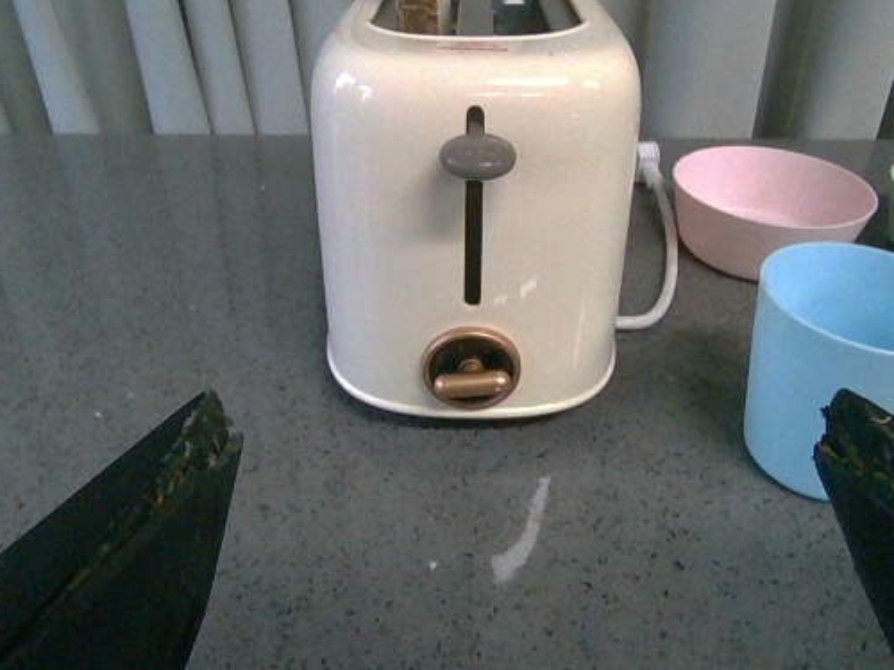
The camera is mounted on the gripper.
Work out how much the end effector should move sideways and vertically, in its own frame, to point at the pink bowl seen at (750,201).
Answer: right by 7.8 inches, down by 5.7 inches
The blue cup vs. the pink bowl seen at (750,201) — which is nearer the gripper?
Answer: blue cup
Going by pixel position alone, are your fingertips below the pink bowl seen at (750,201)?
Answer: yes
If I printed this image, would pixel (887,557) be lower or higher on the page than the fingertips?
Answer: lower
